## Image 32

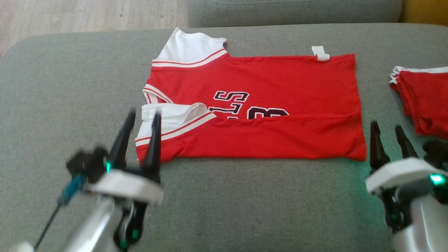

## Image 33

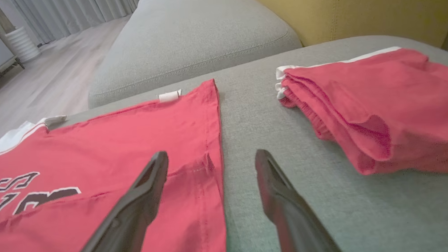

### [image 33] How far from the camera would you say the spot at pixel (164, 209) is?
~0.164 metres

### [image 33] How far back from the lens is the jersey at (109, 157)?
~0.225 metres

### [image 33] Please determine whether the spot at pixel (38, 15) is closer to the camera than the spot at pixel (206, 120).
no

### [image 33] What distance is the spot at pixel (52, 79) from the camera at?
~1.790 metres

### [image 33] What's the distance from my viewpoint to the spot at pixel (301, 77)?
~0.201 metres

